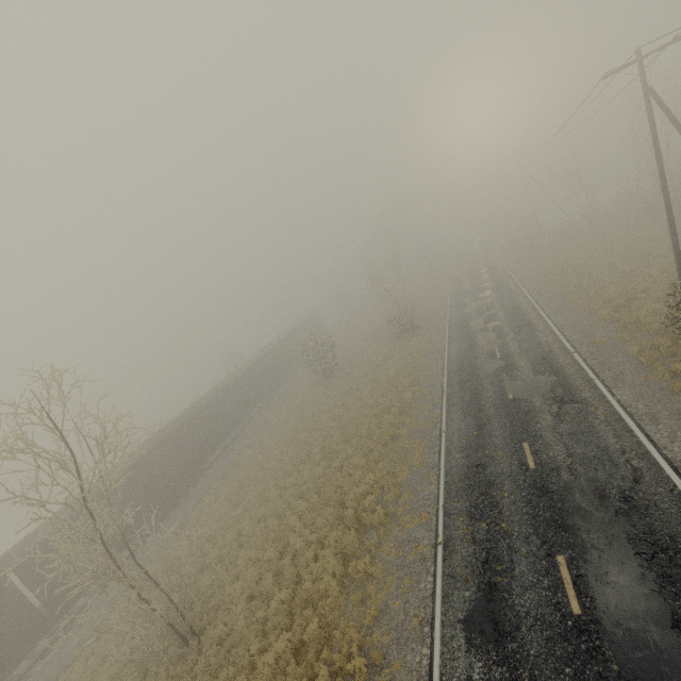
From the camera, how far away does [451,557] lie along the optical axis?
11336 mm

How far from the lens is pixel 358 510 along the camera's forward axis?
1576 centimetres

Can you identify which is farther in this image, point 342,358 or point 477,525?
point 342,358

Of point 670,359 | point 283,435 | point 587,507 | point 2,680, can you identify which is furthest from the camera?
point 283,435

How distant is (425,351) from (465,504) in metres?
18.1

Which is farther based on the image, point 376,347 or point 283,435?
point 376,347

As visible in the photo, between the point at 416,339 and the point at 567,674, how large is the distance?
2681 centimetres

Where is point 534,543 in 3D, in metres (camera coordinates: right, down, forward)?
(5.88, 6.13, 10.30)

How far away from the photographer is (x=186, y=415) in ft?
93.4

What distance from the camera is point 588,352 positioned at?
59.0 ft

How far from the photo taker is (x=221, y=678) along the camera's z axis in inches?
455

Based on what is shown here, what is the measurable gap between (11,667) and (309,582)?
14.7 m

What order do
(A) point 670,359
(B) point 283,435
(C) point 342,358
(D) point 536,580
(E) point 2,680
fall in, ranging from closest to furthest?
1. (D) point 536,580
2. (A) point 670,359
3. (E) point 2,680
4. (B) point 283,435
5. (C) point 342,358

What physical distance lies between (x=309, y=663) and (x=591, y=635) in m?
8.12

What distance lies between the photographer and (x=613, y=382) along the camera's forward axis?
595 inches

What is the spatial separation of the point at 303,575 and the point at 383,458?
6.59 metres

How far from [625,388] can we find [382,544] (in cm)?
1207

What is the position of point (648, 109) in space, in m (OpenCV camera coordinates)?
(14.88, -11.18, 16.45)

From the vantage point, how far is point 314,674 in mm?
10516

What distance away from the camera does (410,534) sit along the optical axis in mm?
13219

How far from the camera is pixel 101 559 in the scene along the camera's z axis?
10.3 metres

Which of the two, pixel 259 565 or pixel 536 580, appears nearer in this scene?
pixel 536 580
